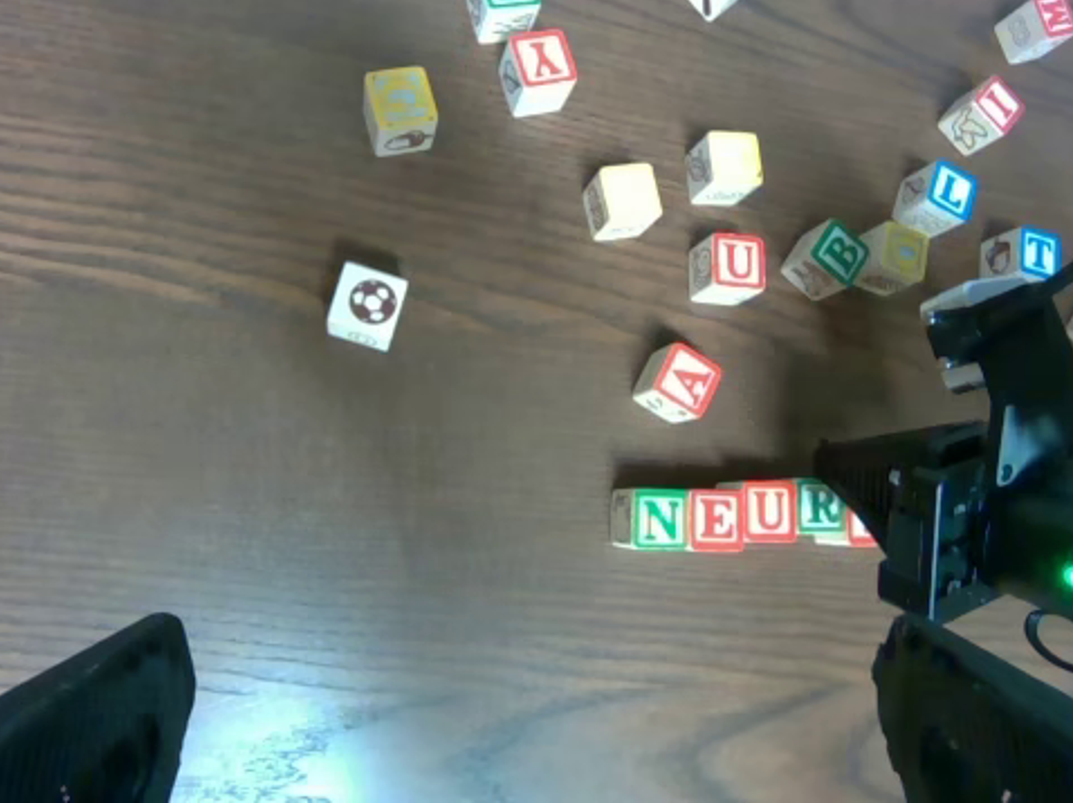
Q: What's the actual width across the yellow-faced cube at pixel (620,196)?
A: The span of the yellow-faced cube at pixel (620,196) from edge to edge is 1.5 inches.
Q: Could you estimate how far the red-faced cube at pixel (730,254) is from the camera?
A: The range from the camera to the red-faced cube at pixel (730,254) is 15.3 inches.
